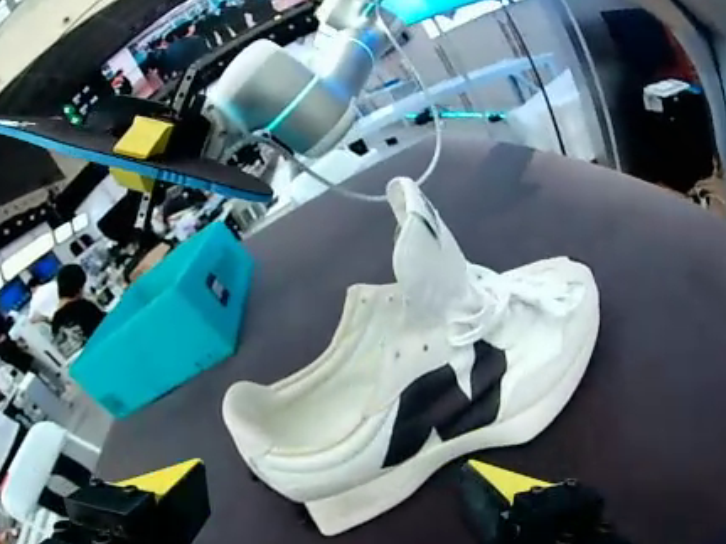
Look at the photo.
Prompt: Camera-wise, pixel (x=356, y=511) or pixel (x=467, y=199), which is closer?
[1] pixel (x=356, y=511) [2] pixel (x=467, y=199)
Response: 1

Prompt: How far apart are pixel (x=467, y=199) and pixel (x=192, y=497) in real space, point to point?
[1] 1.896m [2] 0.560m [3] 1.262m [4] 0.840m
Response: 2

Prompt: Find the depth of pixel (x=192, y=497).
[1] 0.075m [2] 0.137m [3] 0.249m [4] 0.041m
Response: 1

